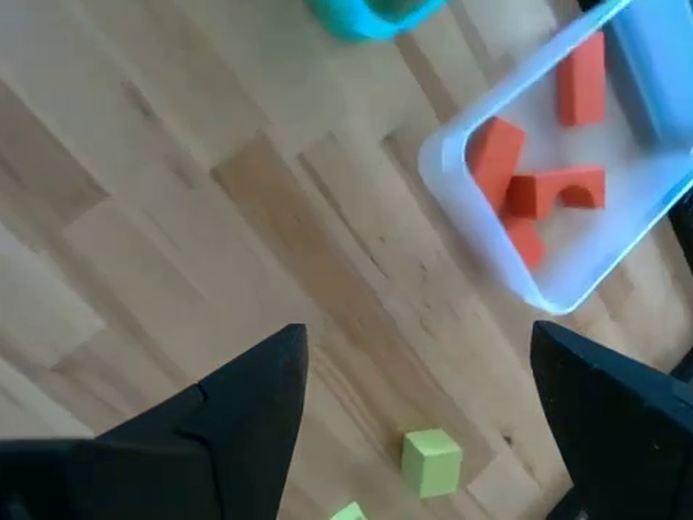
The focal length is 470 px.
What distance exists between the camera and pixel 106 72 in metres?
0.24

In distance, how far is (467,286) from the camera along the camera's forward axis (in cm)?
33.2

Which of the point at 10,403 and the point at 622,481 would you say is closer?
the point at 622,481

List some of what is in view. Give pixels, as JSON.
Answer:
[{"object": "clear bin", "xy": [588, 174]}]

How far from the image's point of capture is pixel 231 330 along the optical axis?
28.1 centimetres

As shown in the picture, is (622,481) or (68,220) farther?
(68,220)

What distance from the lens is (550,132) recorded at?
0.33 m

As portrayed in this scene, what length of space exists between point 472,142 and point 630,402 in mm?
259

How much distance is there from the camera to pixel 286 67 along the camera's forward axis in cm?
26.4

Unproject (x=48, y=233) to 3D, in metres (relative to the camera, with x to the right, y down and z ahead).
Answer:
(-0.146, -0.013, 0.239)

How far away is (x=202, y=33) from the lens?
24.8 cm

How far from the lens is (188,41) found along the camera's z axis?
24.7 centimetres

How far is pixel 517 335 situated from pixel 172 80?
0.946 ft

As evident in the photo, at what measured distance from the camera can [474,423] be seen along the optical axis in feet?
1.16

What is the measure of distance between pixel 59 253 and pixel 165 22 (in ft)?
0.42

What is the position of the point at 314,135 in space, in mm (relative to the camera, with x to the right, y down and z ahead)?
(-18, -73, 275)

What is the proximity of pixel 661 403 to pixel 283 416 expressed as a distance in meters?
0.06
